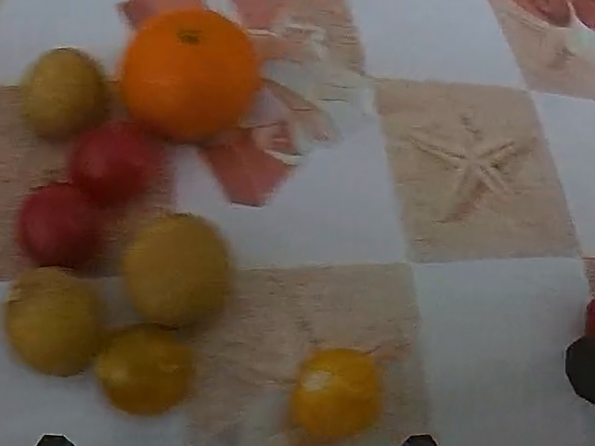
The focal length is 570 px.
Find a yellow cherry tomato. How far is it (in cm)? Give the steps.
Location: (337, 391)
Endpoints: (336, 349), (336, 438)
Size in the image = 438 - 349 = 89 px
True size ~ 2.1 cm
Depth = focal length * true size / size in the image = 570 * 2.1 / 89 = 13.4 cm
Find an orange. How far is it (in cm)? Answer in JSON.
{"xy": [187, 73], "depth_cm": 13.8}
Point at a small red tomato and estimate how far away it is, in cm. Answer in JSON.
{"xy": [58, 228], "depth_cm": 13.3}
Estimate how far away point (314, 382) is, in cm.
12.8
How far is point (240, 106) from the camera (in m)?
0.150
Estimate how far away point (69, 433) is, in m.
0.134
